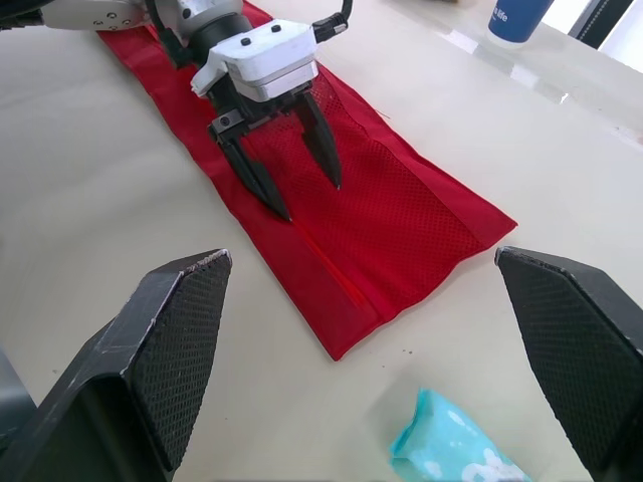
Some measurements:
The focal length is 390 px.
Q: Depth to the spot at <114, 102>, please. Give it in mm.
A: 354 mm
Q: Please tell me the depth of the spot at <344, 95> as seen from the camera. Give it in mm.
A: 402 mm
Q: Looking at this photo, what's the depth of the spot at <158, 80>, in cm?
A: 37.0 cm
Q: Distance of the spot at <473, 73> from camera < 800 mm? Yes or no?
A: yes
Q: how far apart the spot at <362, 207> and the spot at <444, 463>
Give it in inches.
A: 7.3 in
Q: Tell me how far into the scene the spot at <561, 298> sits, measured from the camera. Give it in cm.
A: 7.4 cm
